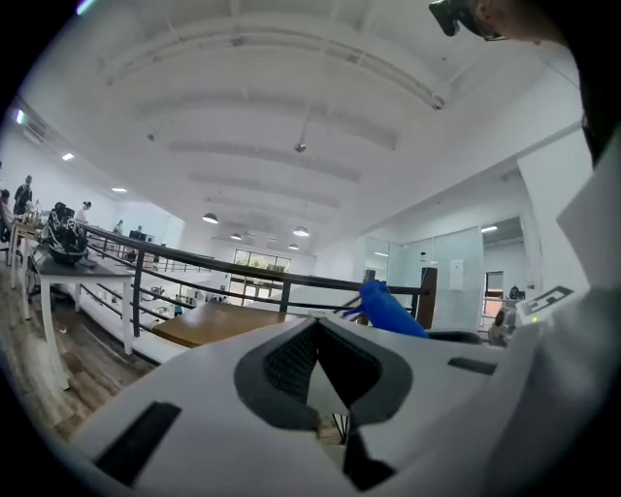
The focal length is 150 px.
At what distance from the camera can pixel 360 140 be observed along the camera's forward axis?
2331 mm

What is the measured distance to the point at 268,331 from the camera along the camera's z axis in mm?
83

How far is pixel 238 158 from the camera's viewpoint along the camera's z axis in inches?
117.97

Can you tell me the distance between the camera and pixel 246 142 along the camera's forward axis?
8.418ft

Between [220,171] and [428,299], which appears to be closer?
[428,299]

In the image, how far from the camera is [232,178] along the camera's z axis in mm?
3649

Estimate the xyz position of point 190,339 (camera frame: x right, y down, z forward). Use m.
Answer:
(-0.423, 0.314, 0.369)

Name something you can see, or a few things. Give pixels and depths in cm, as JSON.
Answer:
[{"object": "cloth", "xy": [389, 309], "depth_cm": 14.9}]

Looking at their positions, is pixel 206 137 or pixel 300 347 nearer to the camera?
pixel 300 347

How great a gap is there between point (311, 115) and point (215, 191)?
12.323ft

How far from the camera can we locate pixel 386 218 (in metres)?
2.431

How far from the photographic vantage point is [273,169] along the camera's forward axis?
336.7 centimetres

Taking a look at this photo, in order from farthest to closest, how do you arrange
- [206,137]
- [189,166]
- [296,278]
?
[189,166] → [206,137] → [296,278]

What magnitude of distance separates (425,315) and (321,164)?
343.3cm

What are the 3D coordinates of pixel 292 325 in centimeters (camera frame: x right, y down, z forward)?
(-1.4, 5.3, 9.2)

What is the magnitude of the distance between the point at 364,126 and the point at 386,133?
0.431 metres

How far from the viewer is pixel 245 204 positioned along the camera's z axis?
4.681 m

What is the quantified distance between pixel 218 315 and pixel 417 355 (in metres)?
0.883
